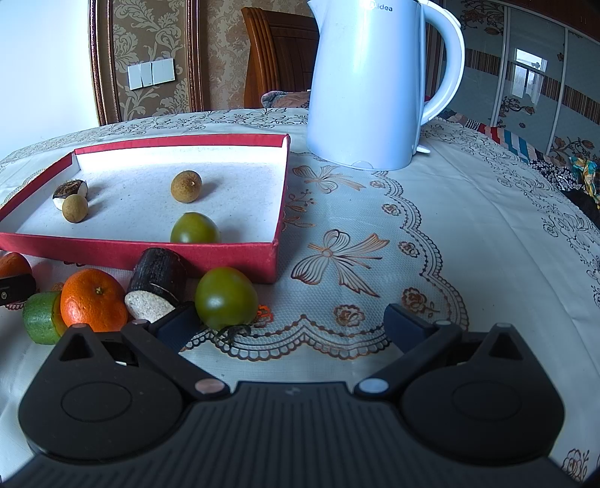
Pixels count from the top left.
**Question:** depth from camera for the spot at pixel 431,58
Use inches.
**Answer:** That's 93.1 in.

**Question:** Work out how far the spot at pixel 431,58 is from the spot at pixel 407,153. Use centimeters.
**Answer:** They're about 311.4 cm apart.

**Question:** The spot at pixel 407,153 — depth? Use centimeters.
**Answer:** About 33.0 cm from the camera.

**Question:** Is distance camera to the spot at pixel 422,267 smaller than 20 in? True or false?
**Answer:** True

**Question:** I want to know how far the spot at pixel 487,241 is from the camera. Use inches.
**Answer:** 8.5 in.

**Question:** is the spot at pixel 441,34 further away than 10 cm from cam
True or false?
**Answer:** True

